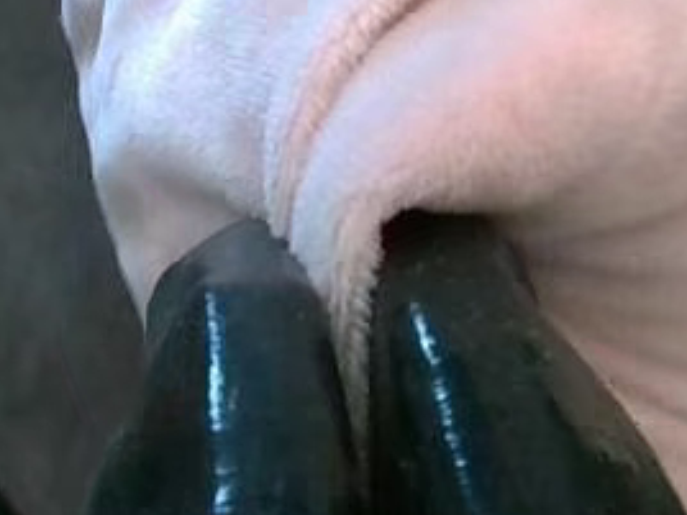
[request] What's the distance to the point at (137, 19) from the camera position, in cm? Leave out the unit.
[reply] 12.0
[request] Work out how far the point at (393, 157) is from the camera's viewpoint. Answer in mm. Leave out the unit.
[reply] 73
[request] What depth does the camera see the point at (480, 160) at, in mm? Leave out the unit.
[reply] 75
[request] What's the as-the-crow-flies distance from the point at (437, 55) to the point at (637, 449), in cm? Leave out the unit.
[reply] 3.2
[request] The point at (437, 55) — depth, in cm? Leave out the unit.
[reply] 7.9
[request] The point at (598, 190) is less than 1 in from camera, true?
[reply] No.
